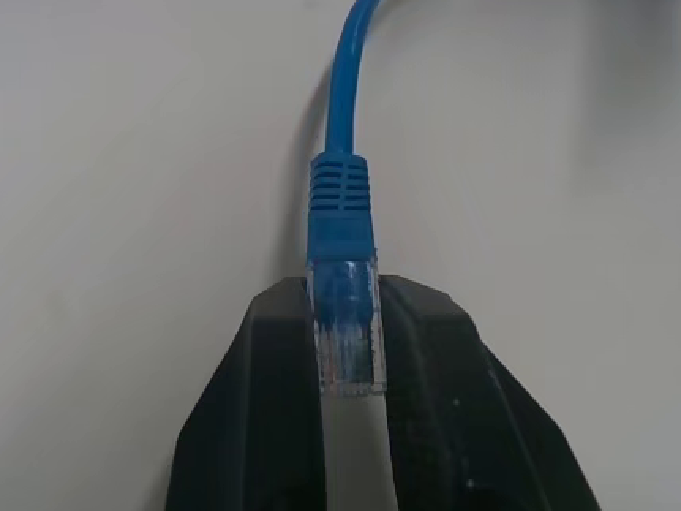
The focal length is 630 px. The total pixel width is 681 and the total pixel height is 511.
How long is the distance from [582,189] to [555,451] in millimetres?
97

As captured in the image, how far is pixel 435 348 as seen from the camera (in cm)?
7.5

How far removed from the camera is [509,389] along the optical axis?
7.3 centimetres

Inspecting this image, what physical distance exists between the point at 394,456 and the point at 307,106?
91 mm

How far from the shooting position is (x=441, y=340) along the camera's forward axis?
0.077m

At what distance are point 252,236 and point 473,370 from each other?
2.76 inches

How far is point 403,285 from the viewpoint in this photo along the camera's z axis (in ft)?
0.303

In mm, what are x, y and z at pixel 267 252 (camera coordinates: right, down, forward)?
(-15, -1, 130)

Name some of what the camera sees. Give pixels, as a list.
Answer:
- blue cable [346,219]

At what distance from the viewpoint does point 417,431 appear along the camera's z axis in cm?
7.3

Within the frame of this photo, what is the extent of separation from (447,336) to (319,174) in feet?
0.136

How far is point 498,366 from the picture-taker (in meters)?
0.075

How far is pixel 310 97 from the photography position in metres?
0.151

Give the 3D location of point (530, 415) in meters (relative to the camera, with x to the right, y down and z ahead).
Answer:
(0.021, 0.018, 0.070)

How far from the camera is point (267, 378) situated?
7.0 cm
